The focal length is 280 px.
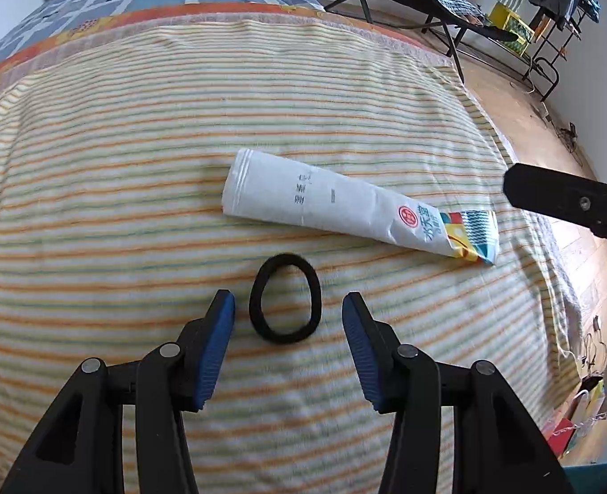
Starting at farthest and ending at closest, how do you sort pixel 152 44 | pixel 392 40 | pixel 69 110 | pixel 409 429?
1. pixel 392 40
2. pixel 152 44
3. pixel 69 110
4. pixel 409 429

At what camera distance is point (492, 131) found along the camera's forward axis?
9.96 inches

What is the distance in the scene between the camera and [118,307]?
0.345ft

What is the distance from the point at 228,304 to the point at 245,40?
24.3 cm

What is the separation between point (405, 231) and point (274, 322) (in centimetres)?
8.3

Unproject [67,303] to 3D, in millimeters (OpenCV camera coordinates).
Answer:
(-116, 31, 97)

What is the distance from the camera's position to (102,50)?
16.4 centimetres

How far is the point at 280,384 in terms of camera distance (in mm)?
112

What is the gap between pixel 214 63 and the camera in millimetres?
182

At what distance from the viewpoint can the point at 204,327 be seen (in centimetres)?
8.8

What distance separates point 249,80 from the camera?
0.594 feet

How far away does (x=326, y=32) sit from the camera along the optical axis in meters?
0.243

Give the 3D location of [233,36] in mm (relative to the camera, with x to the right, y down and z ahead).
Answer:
(-66, -204, 204)

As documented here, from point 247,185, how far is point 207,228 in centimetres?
3.0

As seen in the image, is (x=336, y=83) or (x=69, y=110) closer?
(x=69, y=110)

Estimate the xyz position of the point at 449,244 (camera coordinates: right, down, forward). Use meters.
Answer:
(0.088, 0.000, 0.149)

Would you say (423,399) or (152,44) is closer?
(423,399)

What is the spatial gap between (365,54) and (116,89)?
0.830ft

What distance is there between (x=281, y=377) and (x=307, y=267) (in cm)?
5.3

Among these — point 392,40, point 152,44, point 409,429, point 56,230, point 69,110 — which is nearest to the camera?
point 409,429

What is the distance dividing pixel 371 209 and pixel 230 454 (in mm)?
140

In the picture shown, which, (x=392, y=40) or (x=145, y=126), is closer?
(x=145, y=126)

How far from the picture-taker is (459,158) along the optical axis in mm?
208
